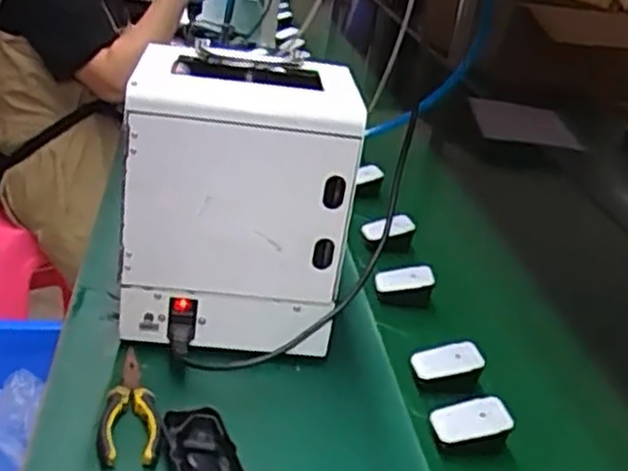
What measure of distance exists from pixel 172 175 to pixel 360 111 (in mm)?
179

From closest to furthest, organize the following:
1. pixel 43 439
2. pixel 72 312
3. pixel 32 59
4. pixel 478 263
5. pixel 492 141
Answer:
pixel 43 439 → pixel 72 312 → pixel 32 59 → pixel 492 141 → pixel 478 263

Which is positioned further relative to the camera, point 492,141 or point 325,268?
point 492,141

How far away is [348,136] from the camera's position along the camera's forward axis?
681 millimetres

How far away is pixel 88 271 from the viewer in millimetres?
883

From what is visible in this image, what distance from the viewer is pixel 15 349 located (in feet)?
3.23

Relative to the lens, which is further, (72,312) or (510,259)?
(510,259)

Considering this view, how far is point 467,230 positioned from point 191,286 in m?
1.21

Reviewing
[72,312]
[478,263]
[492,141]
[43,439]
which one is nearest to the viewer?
[43,439]

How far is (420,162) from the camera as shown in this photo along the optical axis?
1887 millimetres

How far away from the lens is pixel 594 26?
1.71 m

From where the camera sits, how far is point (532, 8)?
1811mm

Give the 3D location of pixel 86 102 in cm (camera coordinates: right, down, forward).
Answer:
(-41.2, -24.2, 137.7)

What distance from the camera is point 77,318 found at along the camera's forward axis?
0.82 metres

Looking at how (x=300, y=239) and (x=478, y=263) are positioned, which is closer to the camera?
(x=300, y=239)

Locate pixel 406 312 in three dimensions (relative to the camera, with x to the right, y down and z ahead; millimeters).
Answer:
(113, 94, 947)

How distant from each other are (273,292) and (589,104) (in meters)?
1.28

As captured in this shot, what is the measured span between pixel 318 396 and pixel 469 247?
1.16 metres

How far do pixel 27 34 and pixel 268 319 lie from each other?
0.87 meters

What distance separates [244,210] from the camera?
71.6 centimetres

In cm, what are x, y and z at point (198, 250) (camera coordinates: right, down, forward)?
(-11.0, 1.4, 72.9)

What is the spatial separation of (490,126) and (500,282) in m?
0.37

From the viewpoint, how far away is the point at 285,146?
680 millimetres
